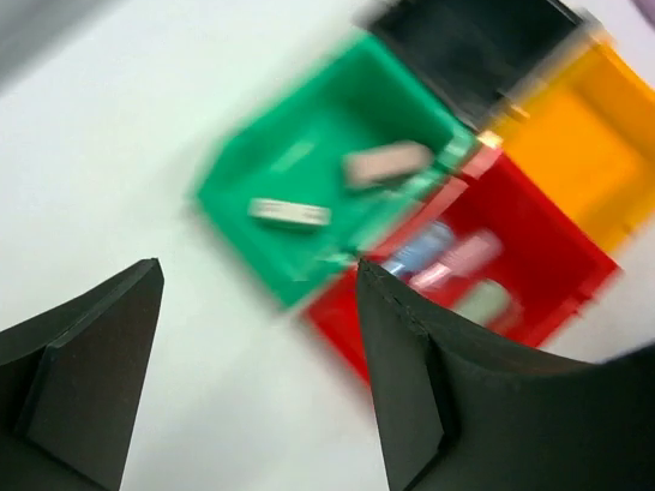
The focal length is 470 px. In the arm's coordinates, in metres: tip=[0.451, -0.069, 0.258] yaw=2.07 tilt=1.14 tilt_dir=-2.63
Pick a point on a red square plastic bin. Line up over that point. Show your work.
Red square plastic bin: at (552, 269)
Going straight down, the gripper lands at: (277, 315)
Gap right in the image ≈ 0.201 m
Gap up in the image ≈ 0.027 m
Image right, in the arm's axes = (cos(yaw), sin(yaw)) = (cos(2.07), sin(2.07)) = (-0.479, 0.878)
Image up, in the arm's axes = (-sin(yaw), cos(yaw)) = (-0.878, -0.479)
Move = gap right × image right + gap up × image up = 0.201 × (-0.479, 0.878) + 0.027 × (-0.878, -0.479) = (-0.120, 0.164) m
Goal = tip + move = (0.451, -0.069) + (-0.120, 0.164) = (0.331, 0.095) m
Distance to move = √((-0.120)² + 0.164²) = 0.203 m
Already lined up (within 0.02 m)? 0.203 ≥ 0.02, so no
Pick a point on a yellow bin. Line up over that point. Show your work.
Yellow bin: at (578, 133)
Going straight down, the gripper lands at: (277, 315)
Gap right in the image ≈ 0.269 m
Gap up in the image ≈ 0.154 m
Image right, in the arm's axes = (cos(yaw), sin(yaw)) = (cos(2.07), sin(2.07)) = (-0.479, 0.878)
Image up, in the arm's axes = (-sin(yaw), cos(yaw)) = (-0.878, -0.479)
Move = gap right × image right + gap up × image up = 0.269 × (-0.479, 0.878) + 0.154 × (-0.878, -0.479) = (-0.264, 0.162) m
Goal = tip + move = (0.451, -0.069) + (-0.264, 0.162) = (0.187, 0.093) m
Distance to move = √((-0.264)² + 0.162²) = 0.310 m
Already lined up (within 0.02 m)? 0.310 ≥ 0.02, so no
